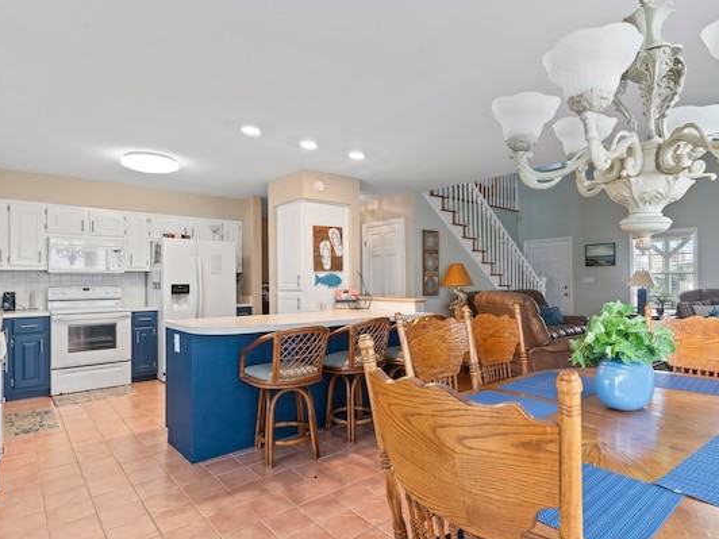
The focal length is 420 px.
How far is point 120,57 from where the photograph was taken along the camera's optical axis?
2389mm

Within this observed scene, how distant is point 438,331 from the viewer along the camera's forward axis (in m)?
1.83

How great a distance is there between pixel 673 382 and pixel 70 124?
427 cm

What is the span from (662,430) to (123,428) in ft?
12.2

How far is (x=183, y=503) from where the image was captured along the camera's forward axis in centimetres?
226

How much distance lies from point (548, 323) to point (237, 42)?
5.41 m

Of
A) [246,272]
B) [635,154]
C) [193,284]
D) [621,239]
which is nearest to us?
[635,154]

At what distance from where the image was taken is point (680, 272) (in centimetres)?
662

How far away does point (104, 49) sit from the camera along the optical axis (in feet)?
7.56

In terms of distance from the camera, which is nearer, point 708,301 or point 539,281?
point 708,301

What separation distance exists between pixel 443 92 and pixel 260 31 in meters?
1.27

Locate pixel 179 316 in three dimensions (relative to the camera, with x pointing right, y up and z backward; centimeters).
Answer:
(-220, -58, -514)

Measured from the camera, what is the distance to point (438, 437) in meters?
0.71

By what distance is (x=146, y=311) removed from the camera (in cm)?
516

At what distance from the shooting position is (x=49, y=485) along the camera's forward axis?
2499 mm

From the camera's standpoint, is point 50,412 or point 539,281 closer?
point 50,412

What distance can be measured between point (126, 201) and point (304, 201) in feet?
8.01

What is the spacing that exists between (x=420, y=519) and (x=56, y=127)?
399 centimetres

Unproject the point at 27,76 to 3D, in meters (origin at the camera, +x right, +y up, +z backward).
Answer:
(-2.01, 1.17, -2.59)

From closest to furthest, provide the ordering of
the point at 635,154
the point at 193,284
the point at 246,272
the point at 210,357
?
the point at 635,154, the point at 210,357, the point at 193,284, the point at 246,272

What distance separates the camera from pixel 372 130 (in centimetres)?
354

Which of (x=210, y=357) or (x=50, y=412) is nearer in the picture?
(x=210, y=357)

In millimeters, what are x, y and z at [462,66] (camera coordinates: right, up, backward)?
(617, 1206, -2526)
